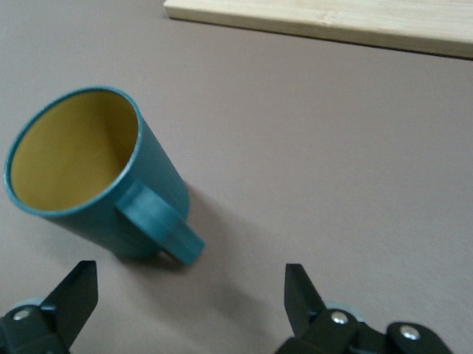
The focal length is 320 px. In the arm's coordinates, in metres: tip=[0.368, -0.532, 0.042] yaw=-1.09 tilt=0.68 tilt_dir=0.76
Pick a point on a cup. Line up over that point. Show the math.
Cup: at (91, 173)
Spot straight below the gripper: (213, 296)
Gap right in the image ≈ -0.079 m
Gap up in the image ≈ 0.080 m
Image right, in the arm's axes = (cos(yaw), sin(yaw)) = (cos(-1.09), sin(-1.09)) = (0.462, -0.887)
Image up, in the arm's axes = (-sin(yaw), cos(yaw)) = (0.887, 0.462)
Move = gap right × image right + gap up × image up = -0.079 × (0.462, -0.887) + 0.080 × (0.887, 0.462) = (0.034, 0.107) m
Target = tip + move = (0.368, -0.532) + (0.034, 0.107) = (0.402, -0.425) m
Length of the move = √(0.034² + 0.107²) = 0.112 m
Lined up to begin with (within 0.02 m)? 0.112 ≥ 0.02, so no
